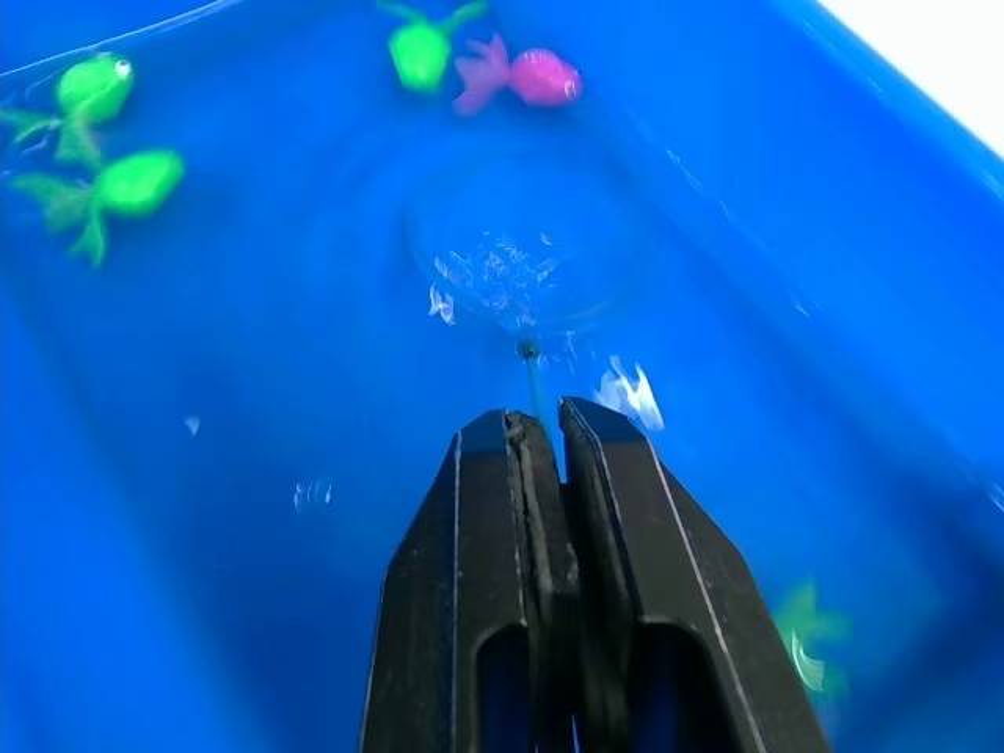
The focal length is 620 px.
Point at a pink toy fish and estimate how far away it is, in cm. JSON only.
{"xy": [545, 82], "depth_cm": 17.2}
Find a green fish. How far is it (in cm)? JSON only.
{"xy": [419, 46], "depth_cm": 17.4}
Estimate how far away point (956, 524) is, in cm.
14.3
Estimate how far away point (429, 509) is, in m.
0.067
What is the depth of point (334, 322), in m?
0.149
